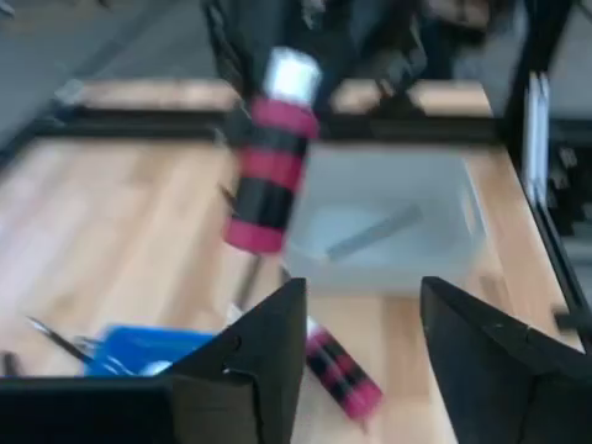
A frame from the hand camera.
Input: I'd like the distance from the camera to the point at (x=191, y=209). I need it in inches. Roughly is fine.
Output: 21 in
Input: What's the 3D distance the point at (x=109, y=151) to the point at (x=382, y=386)? I need it in inches. Roughly is fine.
Output: 21 in
Input: How far is the point at (x=559, y=30) to the point at (x=260, y=294)? I need it in inches. Roughly is fine.
Output: 18 in
Input: depth of the point at (x=260, y=294)
I need it in inches. Roughly is fine.
Output: 17 in
Input: Distance from camera: which is greater, the point at (x=109, y=151) or the point at (x=79, y=322)?
Output: the point at (x=109, y=151)
Input: Next, the distance between the point at (x=191, y=209) and the point at (x=79, y=322). I need it in inches. Roughly is fine.
Output: 7 in
Input: Okay, the point at (x=382, y=386) versus the point at (x=559, y=30): which one's closer to the camera?
Output: the point at (x=382, y=386)
Input: In this picture, how far from the camera is the point at (x=132, y=360)? I need it in inches. Roughly is fine.
Output: 14 in
